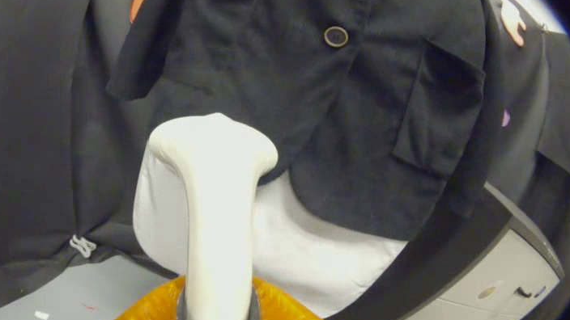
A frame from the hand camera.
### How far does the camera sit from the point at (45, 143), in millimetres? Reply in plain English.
From the lens, the point at (45, 143) is about 600 millimetres away.

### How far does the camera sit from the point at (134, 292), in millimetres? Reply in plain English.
From the lens, the point at (134, 292) is about 863 millimetres away.

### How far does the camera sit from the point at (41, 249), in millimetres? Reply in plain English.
From the lens, the point at (41, 249) is about 684 millimetres away.

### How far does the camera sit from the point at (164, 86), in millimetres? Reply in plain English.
From the lens, the point at (164, 86) is about 247 millimetres away.

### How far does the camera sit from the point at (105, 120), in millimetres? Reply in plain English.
From the lens, the point at (105, 120) is about 770 millimetres away.

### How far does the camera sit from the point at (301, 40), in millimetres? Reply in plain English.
From the lens, the point at (301, 40) is about 225 millimetres away.

